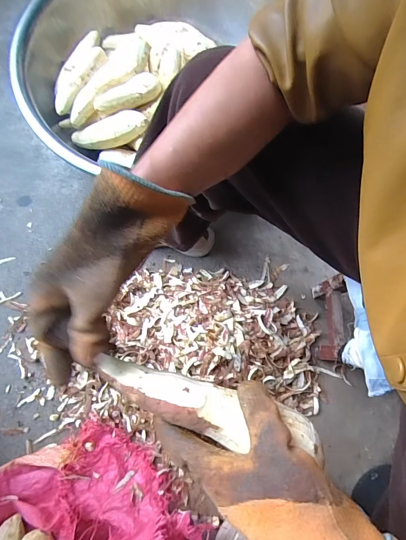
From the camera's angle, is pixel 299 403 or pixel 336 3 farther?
pixel 299 403

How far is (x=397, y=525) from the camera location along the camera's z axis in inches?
12.68

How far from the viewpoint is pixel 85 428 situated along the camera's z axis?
685 mm

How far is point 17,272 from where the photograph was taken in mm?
776

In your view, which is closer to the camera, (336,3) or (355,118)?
(336,3)

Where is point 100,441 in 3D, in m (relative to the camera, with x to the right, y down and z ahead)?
(-0.221, 0.372, 0.679)

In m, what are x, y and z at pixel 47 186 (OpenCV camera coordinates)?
(-0.412, -0.223, 0.832)

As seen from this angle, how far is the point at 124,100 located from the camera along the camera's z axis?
2.336 ft

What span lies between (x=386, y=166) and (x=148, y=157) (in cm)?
17.8

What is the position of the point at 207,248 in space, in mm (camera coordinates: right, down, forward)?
(11, -53, 758)

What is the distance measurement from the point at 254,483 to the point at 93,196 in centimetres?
24.9

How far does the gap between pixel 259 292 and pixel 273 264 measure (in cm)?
8.3

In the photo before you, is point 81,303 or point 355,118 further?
point 355,118

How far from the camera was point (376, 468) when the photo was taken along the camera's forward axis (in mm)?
686

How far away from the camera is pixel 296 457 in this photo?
22.7 centimetres

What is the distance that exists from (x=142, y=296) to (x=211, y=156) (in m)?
0.517

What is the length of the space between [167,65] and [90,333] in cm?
73.6

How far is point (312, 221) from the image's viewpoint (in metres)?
0.418

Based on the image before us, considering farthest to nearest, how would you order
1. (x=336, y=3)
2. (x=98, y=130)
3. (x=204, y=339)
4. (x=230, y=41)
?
(x=230, y=41), (x=98, y=130), (x=204, y=339), (x=336, y=3)

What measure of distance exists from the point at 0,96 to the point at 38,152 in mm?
223

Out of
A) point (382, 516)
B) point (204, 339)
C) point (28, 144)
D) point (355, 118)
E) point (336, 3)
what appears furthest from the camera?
point (28, 144)

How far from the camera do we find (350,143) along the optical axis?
353 millimetres

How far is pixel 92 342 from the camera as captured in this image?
10.18 inches
